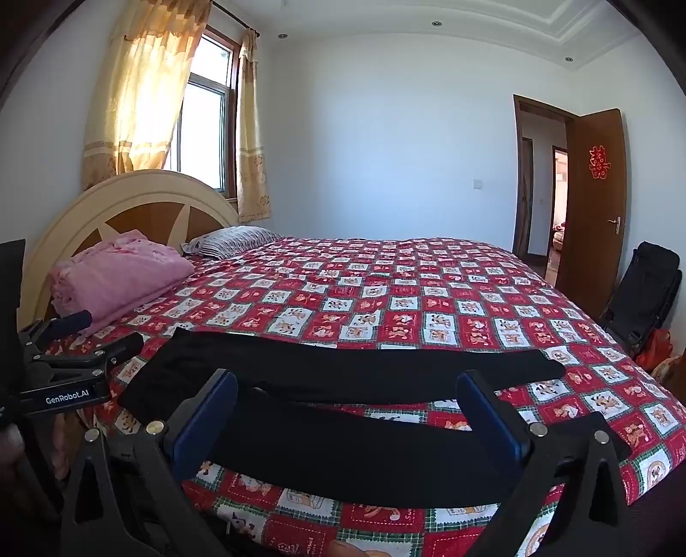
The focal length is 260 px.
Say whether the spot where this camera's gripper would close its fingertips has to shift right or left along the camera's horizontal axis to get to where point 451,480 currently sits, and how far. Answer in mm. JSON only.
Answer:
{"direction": "right", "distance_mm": 130}

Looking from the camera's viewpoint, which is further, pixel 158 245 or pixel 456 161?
pixel 456 161

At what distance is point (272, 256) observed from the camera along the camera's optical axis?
130.1 centimetres

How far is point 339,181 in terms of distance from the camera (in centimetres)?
242.1

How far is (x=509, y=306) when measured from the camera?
69.7cm

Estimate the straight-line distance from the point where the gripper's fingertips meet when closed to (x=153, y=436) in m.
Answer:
0.10

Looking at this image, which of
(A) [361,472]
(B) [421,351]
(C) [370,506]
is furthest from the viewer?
(B) [421,351]

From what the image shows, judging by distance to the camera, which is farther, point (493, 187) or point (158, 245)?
point (493, 187)

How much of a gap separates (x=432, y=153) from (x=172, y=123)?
217.3 centimetres

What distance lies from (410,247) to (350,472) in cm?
133.6

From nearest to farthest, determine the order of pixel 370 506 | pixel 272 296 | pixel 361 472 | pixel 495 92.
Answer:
1. pixel 370 506
2. pixel 361 472
3. pixel 272 296
4. pixel 495 92

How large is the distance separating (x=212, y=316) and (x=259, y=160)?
1.69 m

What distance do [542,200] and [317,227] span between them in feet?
12.16

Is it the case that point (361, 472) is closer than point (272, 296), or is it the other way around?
point (361, 472)

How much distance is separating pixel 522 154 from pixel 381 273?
2301mm

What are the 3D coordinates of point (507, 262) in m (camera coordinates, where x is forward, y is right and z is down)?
(1.096, 0.780, -0.158)

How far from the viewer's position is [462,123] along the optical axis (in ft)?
6.41

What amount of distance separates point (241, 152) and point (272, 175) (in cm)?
71.3

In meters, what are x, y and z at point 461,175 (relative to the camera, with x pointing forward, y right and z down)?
(2.165, 1.112, -1.137)

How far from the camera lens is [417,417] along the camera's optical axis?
0.36 meters

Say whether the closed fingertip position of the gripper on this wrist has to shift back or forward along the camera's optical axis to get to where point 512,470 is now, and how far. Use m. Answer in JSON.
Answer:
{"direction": "back", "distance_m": 0.071}

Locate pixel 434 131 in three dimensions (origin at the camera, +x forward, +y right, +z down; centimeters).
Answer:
(205.6, 84.3, -154.8)

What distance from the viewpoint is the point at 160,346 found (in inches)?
20.65

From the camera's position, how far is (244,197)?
1.90 meters

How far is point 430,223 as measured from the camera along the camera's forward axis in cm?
240.2

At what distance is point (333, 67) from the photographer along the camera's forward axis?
1941 mm

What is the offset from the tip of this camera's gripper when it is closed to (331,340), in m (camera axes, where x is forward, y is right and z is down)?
(0.458, -0.034, 0.067)
